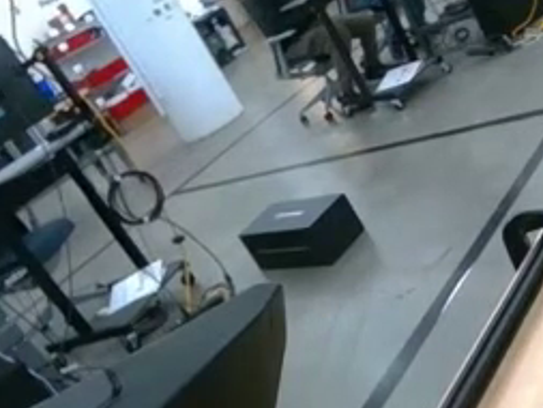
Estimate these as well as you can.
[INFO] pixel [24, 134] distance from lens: 2.82m
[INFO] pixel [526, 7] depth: 3.99m
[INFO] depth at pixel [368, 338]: 2.33m
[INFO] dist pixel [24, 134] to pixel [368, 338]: 1.50m
